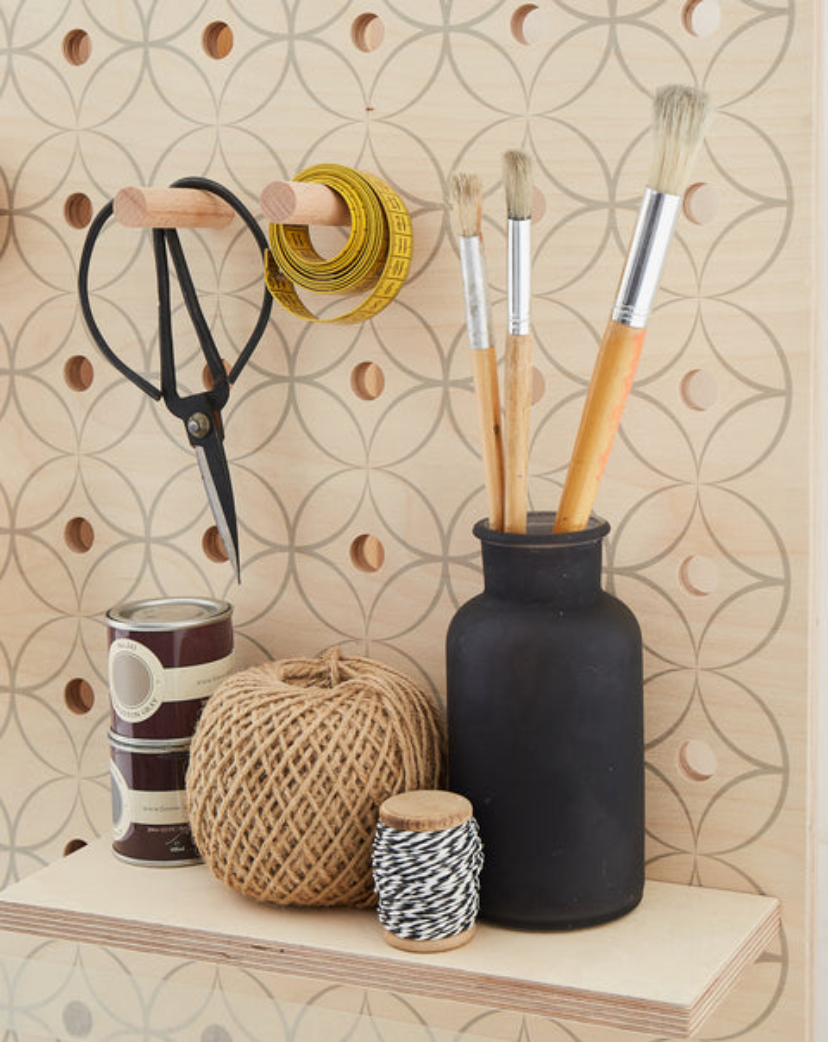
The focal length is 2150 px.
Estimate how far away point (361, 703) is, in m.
0.939
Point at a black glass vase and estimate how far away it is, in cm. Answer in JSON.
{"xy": [551, 730], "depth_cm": 90.9}
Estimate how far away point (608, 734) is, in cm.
91.6
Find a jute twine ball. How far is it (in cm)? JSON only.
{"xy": [307, 773], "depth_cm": 91.8}
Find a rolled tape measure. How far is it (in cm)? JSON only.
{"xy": [357, 256], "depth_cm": 97.7}
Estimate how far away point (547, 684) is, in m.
0.906
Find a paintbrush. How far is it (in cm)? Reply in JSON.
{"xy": [633, 295], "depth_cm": 87.9}
